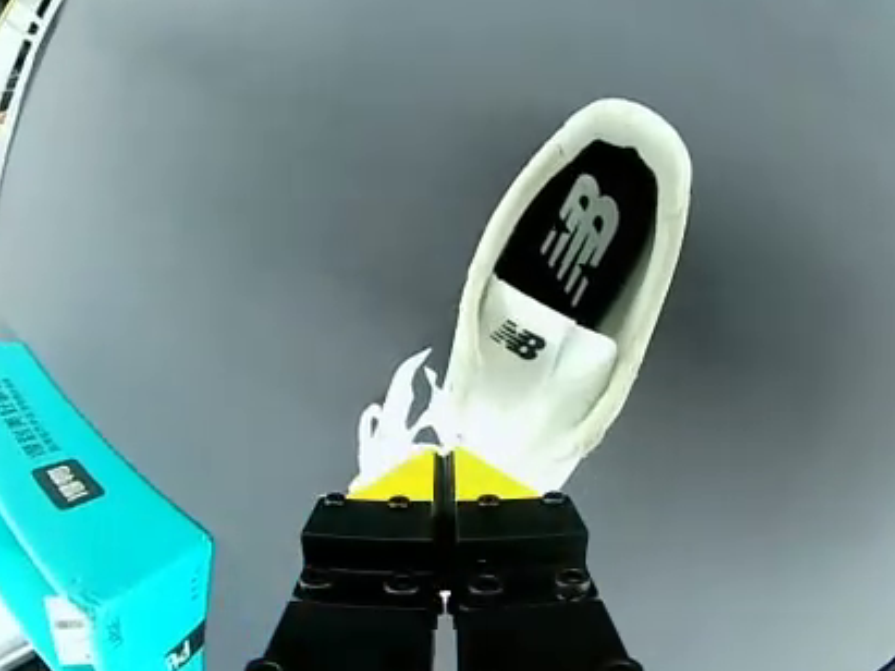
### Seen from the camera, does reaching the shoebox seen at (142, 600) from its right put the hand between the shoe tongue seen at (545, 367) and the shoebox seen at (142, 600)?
Yes.

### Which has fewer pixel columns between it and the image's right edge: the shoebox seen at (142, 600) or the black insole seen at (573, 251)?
The black insole.

